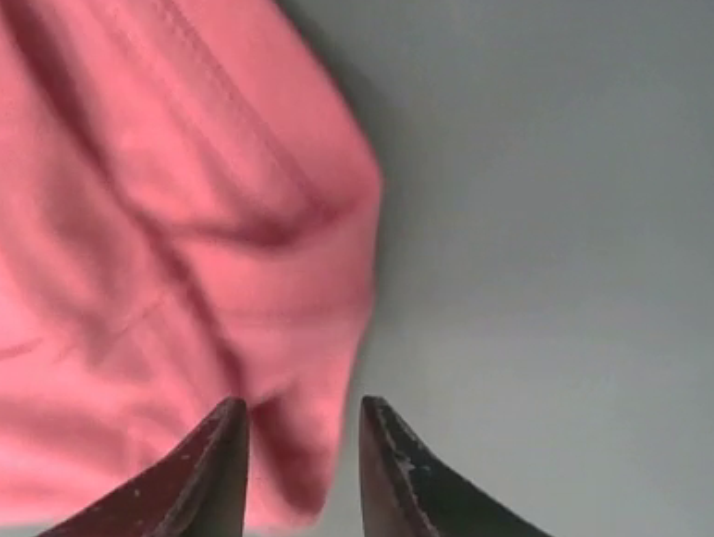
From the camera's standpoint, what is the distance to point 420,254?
6.35 inches

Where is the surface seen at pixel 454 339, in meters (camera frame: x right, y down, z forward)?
(0.023, 0.017, 0.171)

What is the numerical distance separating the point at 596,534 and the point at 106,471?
0.133m

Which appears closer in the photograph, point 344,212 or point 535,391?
point 344,212

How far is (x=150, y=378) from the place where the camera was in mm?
169

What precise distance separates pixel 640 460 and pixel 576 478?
0.055 ft

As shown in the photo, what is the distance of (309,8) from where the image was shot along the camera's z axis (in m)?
0.139

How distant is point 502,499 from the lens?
19.4cm

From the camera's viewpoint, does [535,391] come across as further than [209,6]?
Yes

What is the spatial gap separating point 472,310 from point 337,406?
0.131 feet

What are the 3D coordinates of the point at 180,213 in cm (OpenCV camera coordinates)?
(-3.8, -1.2, 15.6)

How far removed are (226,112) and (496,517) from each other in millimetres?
96

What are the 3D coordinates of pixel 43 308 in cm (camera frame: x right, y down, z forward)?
(-7.3, 0.9, 16.4)

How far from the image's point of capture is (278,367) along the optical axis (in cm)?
16.6

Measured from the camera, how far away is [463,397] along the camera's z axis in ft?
0.588

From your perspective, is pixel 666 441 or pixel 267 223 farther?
pixel 666 441

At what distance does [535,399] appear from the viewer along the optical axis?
177 millimetres

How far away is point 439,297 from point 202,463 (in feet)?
0.264

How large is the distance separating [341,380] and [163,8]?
8.9 cm

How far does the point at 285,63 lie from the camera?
141 mm

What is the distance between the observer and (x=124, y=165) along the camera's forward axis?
0.155 m
